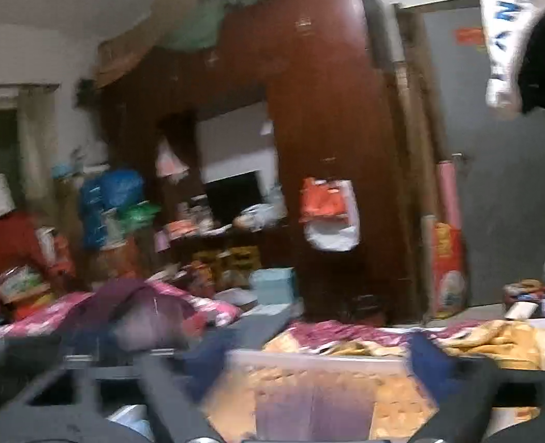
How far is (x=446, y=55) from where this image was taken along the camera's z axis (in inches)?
85.34

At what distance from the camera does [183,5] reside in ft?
9.258

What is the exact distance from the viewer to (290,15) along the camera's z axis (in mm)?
2351

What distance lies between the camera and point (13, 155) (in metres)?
3.140

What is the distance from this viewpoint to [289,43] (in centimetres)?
239.2

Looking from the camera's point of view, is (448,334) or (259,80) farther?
(259,80)

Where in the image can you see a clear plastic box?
[313, 358]

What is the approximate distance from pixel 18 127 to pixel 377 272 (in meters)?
3.556

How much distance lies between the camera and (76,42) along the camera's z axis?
361.6cm

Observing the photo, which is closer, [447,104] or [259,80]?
[447,104]

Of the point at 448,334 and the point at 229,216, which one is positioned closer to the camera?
the point at 448,334

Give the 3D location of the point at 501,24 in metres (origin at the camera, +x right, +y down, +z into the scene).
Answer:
(0.575, -0.528, 0.781)

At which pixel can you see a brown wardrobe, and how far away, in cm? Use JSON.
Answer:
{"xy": [323, 129], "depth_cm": 237.8}

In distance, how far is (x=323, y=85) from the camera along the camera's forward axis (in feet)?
7.627

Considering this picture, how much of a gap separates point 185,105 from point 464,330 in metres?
2.624

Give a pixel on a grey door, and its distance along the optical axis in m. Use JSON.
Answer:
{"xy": [494, 167], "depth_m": 2.144}

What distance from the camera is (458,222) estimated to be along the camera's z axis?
2316mm

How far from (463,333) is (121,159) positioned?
3.300 metres

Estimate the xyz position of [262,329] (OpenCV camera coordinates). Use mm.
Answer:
(-45, 416, 1456)

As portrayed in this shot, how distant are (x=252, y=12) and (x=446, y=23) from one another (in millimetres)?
1343
